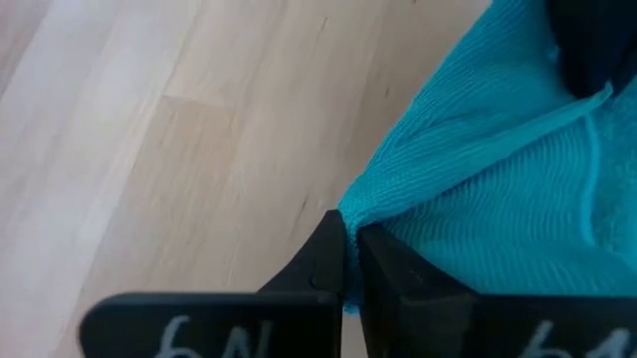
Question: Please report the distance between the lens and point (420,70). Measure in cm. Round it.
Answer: That's 13 cm.

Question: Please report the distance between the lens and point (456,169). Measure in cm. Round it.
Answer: That's 11 cm.

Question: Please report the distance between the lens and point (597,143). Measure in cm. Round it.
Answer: That's 12 cm.

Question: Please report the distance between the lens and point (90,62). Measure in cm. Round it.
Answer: That's 17 cm.

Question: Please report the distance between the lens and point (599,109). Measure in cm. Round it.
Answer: That's 12 cm.

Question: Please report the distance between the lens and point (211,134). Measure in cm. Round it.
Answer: That's 14 cm.

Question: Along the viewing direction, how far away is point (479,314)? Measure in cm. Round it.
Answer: 4 cm or so.

